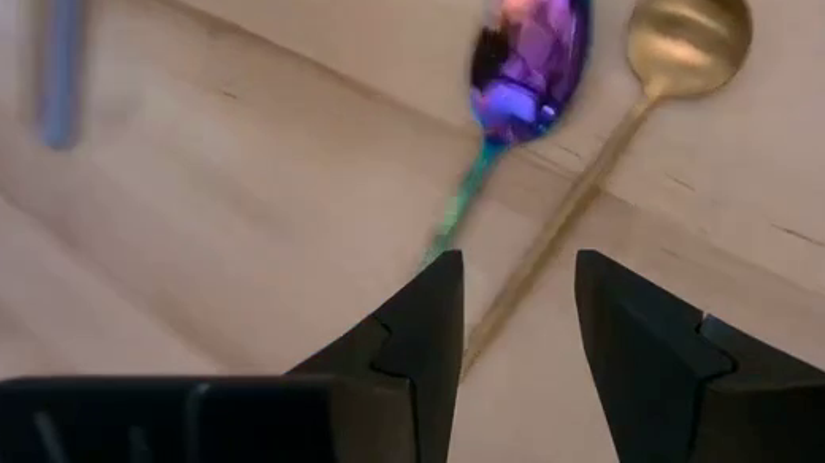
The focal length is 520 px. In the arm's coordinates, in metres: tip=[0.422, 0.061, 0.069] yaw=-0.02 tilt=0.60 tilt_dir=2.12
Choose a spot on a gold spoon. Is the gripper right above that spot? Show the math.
Gold spoon: at (692, 27)
Spot straight below the gripper: (585, 260)
Error right in the picture ≈ 0.039 m
Error up in the picture ≈ 0.072 m
Picture right, in the arm's axes = (cos(yaw), sin(yaw)) = (cos(-0.02), sin(-0.02)) = (1.000, -0.020)
Picture up, in the arm's axes = (-sin(yaw), cos(yaw)) = (0.020, 1.000)
Move = error right * picture right + error up * picture up = 0.039 * (1.000, -0.020) + 0.072 * (0.020, 1.000) = (0.040, 0.071) m
New position = tip + move = (0.422, 0.061) + (0.040, 0.071) = (0.462, 0.132) m
Distance to move = sqrt(0.040^2 + 0.071^2) = 0.081 m
Lined up (within 0.02 m)? 0.081 >= 0.02, so no
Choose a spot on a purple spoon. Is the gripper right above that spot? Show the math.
Purple spoon: at (530, 56)
Spot straight below the gripper: (585, 260)
Error right in the picture ≈ -0.011 m
Error up in the picture ≈ 0.066 m
Picture right, in the arm's axes = (cos(yaw), sin(yaw)) = (cos(-0.02), sin(-0.02)) = (1.000, -0.020)
Picture up, in the arm's axes = (-sin(yaw), cos(yaw)) = (0.020, 1.000)
Move = error right * picture right + error up * picture up = -0.011 * (1.000, -0.020) + 0.066 * (0.020, 1.000) = (-0.010, 0.066) m
New position = tip + move = (0.422, 0.061) + (-0.010, 0.066) = (0.412, 0.127) m
Distance to move = sqrt((-0.010)^2 + 0.066^2) = 0.067 m
Lined up (within 0.02 m)? 0.067 >= 0.02, so no
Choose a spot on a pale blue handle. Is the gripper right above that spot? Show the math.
Pale blue handle: at (61, 88)
Spot straight below the gripper: (585, 260)
Error right in the picture ≈ -0.268 m
Error up in the picture ≈ 0.088 m
Picture right, in the arm's axes = (cos(yaw), sin(yaw)) = (cos(-0.02), sin(-0.02)) = (1.000, -0.020)
Picture up, in the arm's axes = (-sin(yaw), cos(yaw)) = (0.020, 1.000)
Move = error right * picture right + error up * picture up = -0.268 * (1.000, -0.020) + 0.088 * (0.020, 1.000) = (-0.266, 0.093) m
New position = tip + move = (0.422, 0.061) + (-0.266, 0.093) = (0.156, 0.154) m
Distance to move = sqrt((-0.266)^2 + 0.093^2) = 0.282 m
Lined up (within 0.02 m)? 0.282 >= 0.02, so no
